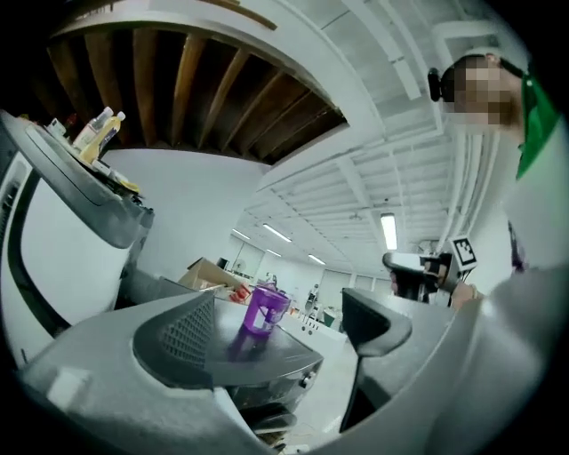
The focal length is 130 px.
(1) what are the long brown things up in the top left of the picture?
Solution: wooden ceiling beams
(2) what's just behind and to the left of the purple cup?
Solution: an open cardboard box
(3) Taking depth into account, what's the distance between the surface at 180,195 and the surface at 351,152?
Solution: about 187 centimetres
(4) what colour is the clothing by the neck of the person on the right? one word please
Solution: green
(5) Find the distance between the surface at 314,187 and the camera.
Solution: about 233 centimetres
